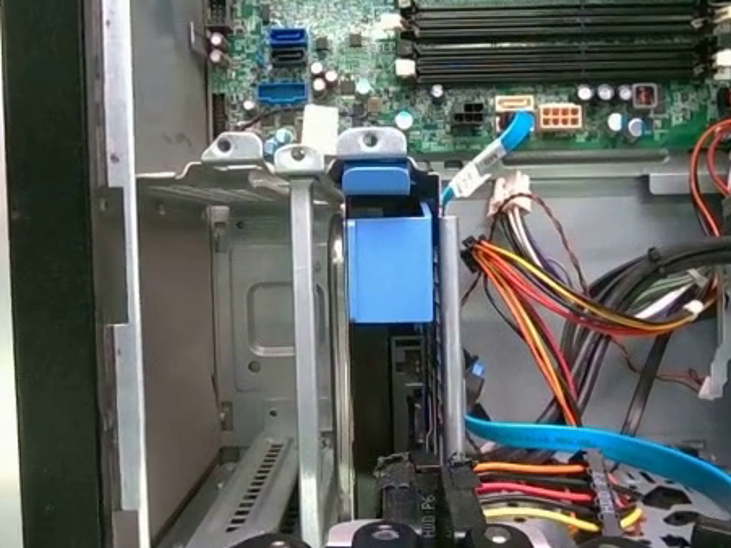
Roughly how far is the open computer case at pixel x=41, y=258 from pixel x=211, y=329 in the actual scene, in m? They're about 0.168 m apart.
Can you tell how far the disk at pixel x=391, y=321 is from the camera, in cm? Estimated at 16.3 cm.
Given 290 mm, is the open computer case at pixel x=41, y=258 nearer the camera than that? yes
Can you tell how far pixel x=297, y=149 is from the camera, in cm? Maybe 16.0 cm.
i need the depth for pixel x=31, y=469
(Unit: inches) 5.9 in from the camera.
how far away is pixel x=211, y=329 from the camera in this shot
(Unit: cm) Roughly 31.2 cm.
